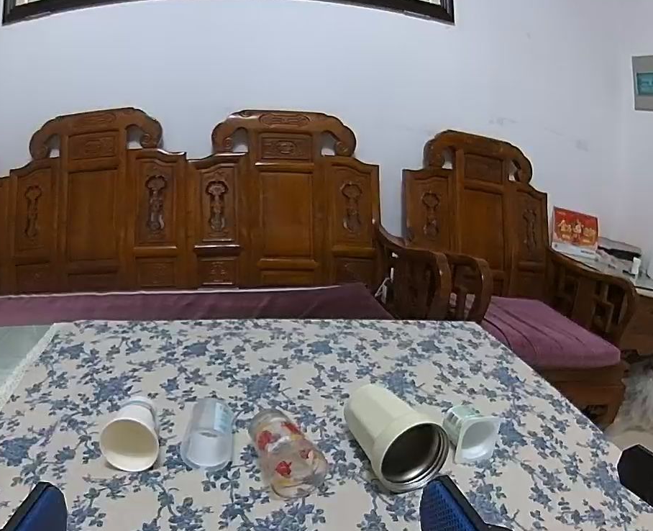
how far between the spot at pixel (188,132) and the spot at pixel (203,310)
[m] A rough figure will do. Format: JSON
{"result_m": 0.7}
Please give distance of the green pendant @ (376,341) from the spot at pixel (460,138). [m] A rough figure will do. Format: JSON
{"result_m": null}
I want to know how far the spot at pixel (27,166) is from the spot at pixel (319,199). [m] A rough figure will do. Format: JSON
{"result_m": 1.1}
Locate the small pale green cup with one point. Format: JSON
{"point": [470, 433]}
